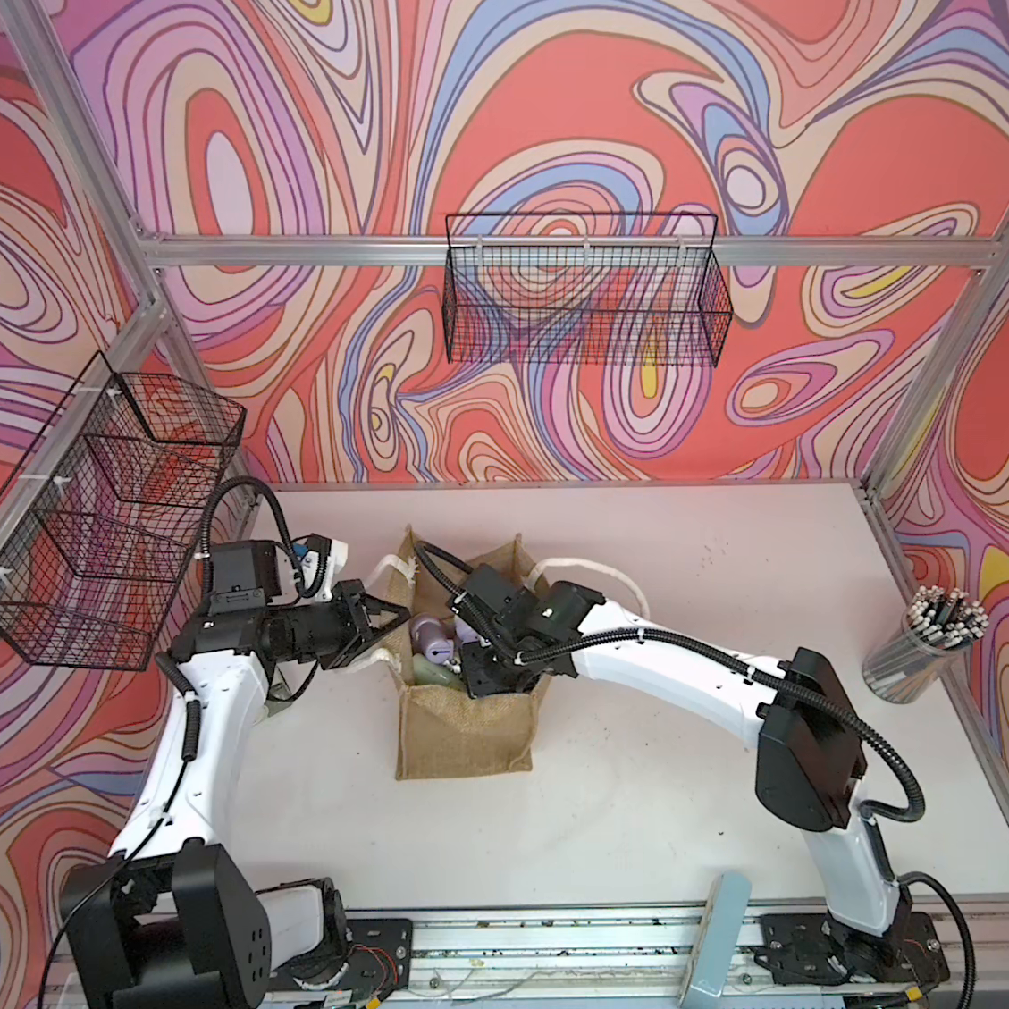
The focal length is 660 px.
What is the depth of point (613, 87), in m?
0.79
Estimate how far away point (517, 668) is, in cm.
62.3
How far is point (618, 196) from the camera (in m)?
0.89
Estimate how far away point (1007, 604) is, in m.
0.92
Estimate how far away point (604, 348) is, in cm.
106.0
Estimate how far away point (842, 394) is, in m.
1.12
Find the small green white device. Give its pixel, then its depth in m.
(269, 707), 0.922 m
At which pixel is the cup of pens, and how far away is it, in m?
(937, 627), 0.823 m
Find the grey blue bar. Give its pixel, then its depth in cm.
(725, 922), 73.2 cm
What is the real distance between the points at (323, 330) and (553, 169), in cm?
42.3
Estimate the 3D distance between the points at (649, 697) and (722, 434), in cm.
72.5
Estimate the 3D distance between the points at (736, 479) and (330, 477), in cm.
77.8
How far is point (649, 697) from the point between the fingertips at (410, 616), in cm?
32.5
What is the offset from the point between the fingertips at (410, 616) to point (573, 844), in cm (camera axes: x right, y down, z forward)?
19.8, 29.8, 5.5
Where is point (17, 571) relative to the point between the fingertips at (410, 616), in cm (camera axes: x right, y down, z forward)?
-37.8, -5.7, -11.8
